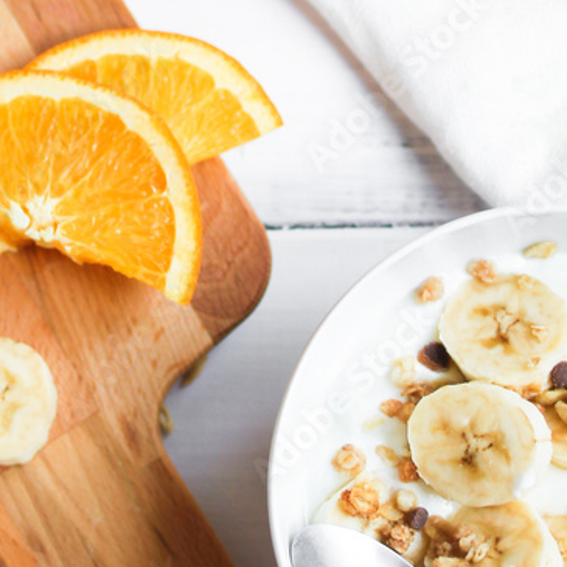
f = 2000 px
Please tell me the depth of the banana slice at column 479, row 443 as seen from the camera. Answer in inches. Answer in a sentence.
The range from the camera to the banana slice at column 479, row 443 is 17.9 inches.
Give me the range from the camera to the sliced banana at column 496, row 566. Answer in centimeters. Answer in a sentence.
The sliced banana at column 496, row 566 lies at roughly 44.8 centimeters from the camera.
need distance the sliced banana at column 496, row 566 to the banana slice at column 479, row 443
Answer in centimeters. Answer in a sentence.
A string stretched from the sliced banana at column 496, row 566 to the banana slice at column 479, row 443 would measure 2.7 centimeters.
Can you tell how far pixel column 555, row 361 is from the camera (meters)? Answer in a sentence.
Pixel column 555, row 361 appears at a camera distance of 0.465 meters.
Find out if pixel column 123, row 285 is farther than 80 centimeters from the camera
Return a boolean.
False
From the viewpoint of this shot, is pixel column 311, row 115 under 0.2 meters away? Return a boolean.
False
